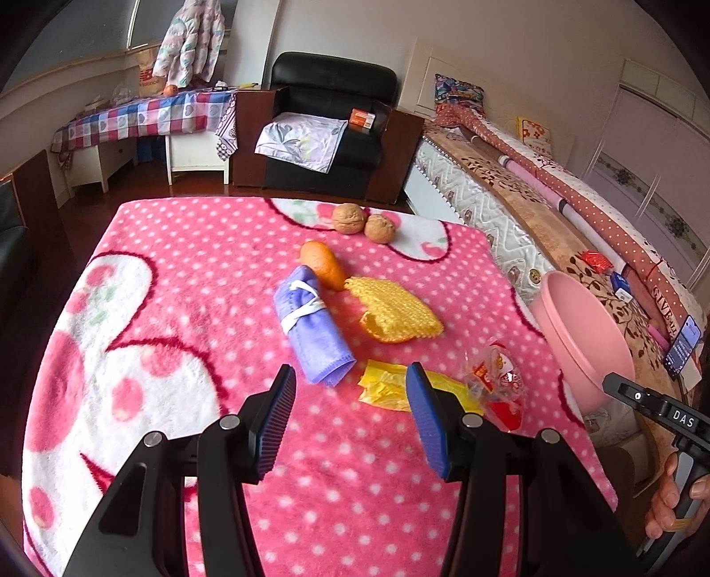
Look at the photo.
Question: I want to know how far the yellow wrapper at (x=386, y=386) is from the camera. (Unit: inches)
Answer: The yellow wrapper at (x=386, y=386) sits about 6.5 inches away.

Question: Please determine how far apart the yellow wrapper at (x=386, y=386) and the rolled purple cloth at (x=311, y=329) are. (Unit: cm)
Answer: Approximately 6.2 centimeters.

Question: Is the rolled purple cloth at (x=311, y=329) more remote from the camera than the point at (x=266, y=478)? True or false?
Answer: true

